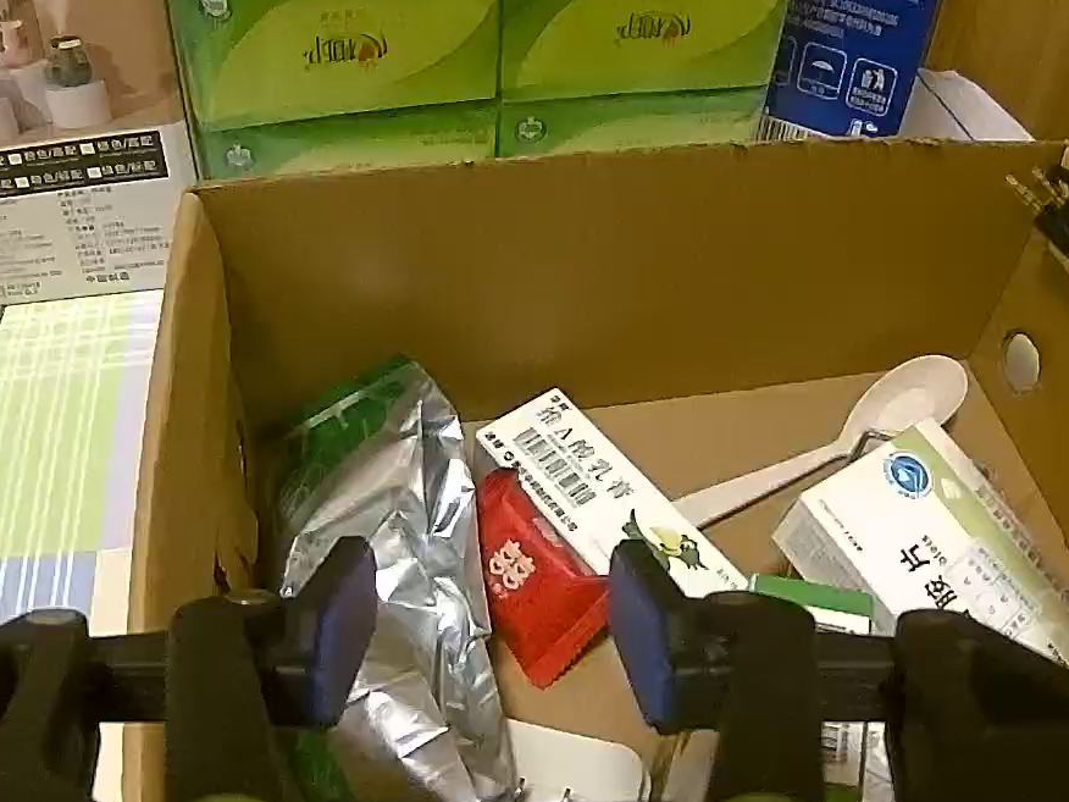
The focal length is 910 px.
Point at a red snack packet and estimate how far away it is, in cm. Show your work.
Pixel: (546, 604)
Opposite edges: (477, 519), (582, 649)
Span in the image = sqrt((582 - 477)^2 + (649 - 519)^2) = 167 px
Actual span: about 5.7 cm
Distance from the camera = focal length * actual span / span in the image = 910 * 5.7 / 167 = 31.1 cm
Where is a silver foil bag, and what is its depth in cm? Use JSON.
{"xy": [376, 462], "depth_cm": 29.6}
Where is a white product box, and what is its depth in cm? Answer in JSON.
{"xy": [16, 15], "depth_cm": 31.0}
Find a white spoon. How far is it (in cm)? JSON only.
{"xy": [931, 383], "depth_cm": 36.4}
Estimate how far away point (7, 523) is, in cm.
32.9
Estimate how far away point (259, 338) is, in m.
0.32
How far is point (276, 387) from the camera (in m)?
0.33
